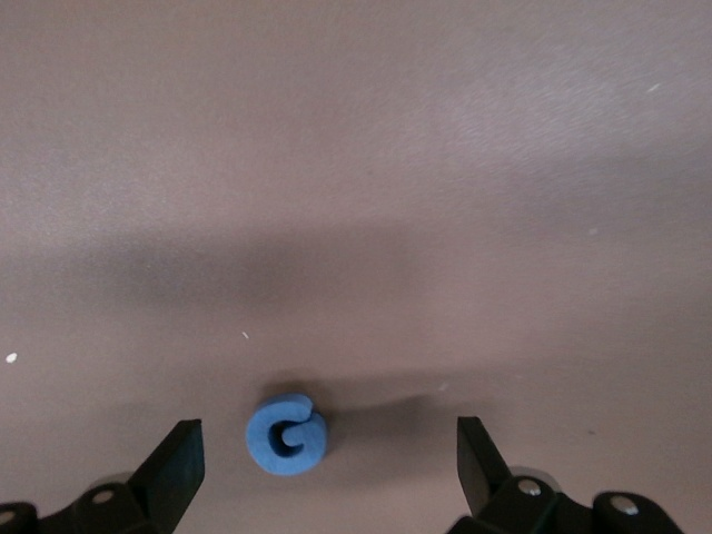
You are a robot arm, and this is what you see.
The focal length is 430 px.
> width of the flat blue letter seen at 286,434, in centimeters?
3.2
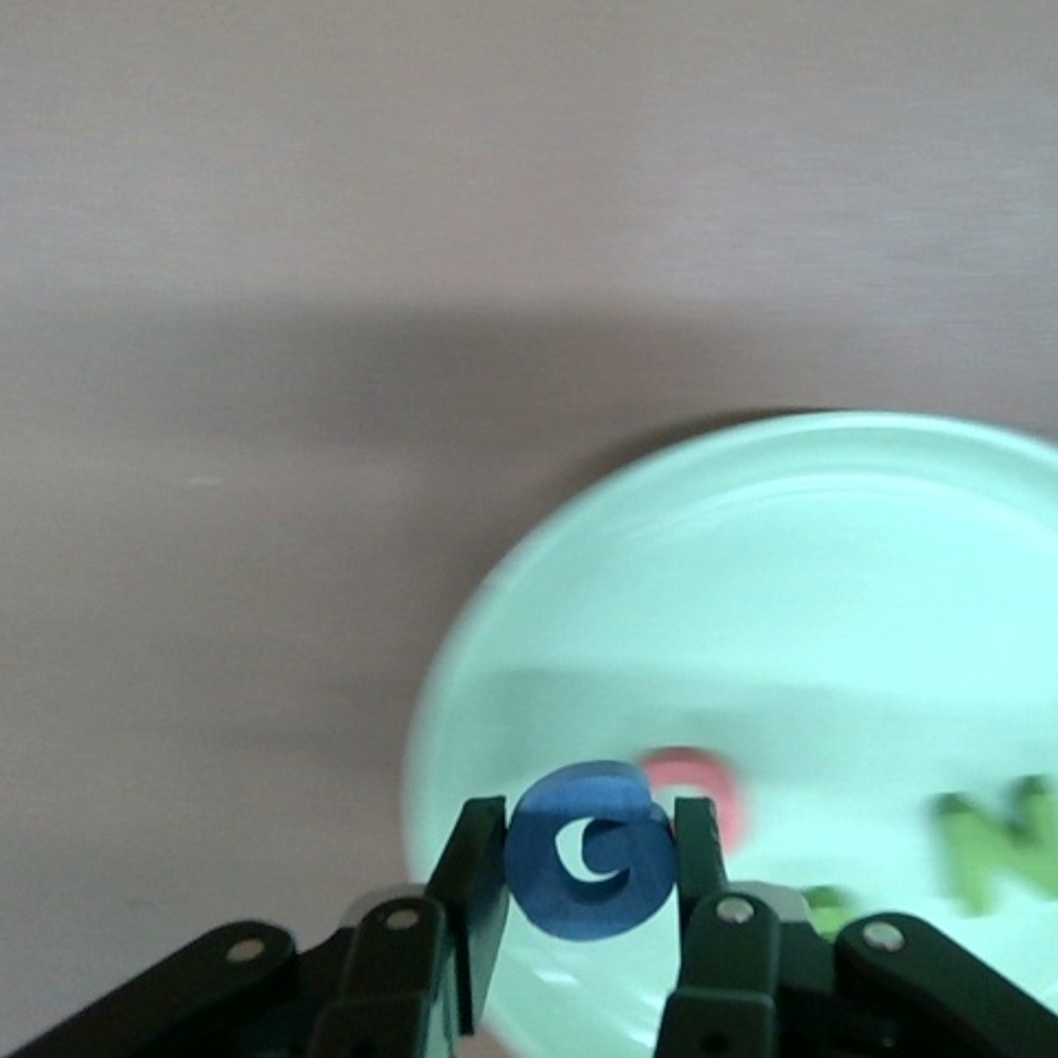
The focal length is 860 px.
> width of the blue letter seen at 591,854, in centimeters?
2.9
